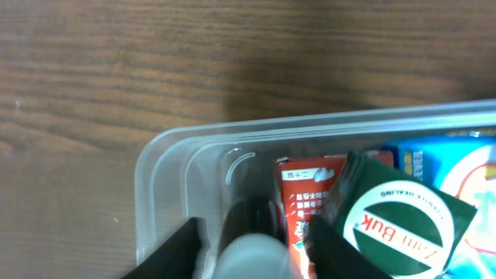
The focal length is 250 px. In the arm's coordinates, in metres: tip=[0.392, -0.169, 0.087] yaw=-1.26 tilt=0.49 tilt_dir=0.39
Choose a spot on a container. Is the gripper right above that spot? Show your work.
Container: pixel (205, 163)
Where the gripper would land: (254, 188)
Gap right in the image ≈ -0.038 m
Gap up in the image ≈ 0.017 m
Image right, in the arm's axes = (cos(yaw), sin(yaw)) = (cos(-1.26), sin(-1.26)) = (0.306, -0.952)
Image up, in the arm's axes = (-sin(yaw), cos(yaw)) = (0.952, 0.306)
Move = gap right × image right + gap up × image up = -0.038 × (0.306, -0.952) + 0.017 × (0.952, 0.306) = (0.005, 0.041) m
Target = tip + move = (0.392, -0.169) + (0.005, 0.041) = (0.397, -0.128) m
Length of the move = √(0.005² + 0.041²) = 0.041 m
Lined up (within 0.02 m)? 0.041 ≥ 0.02, so no
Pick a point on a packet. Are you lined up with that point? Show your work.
Packet: pixel (401, 221)
Where the gripper would land: (254, 188)
Gap right in the image ≈ 0.072 m
Gap up in the image ≈ -0.004 m
Image right, in the arm's axes = (cos(yaw), sin(yaw)) = (cos(-1.26), sin(-1.26)) = (0.306, -0.952)
Image up, in the arm's axes = (-sin(yaw), cos(yaw)) = (0.952, 0.306)
Move = gap right × image right + gap up × image up = 0.072 × (0.306, -0.952) + (-0.004) × (0.952, 0.306) = (0.018, -0.070) m
Target = tip + move = (0.392, -0.169) + (0.018, -0.070) = (0.410, -0.239) m
Length of the move = √(0.018² + (-0.070)²) = 0.072 m
Lined up (within 0.02 m)? 0.072 ≥ 0.02, so no
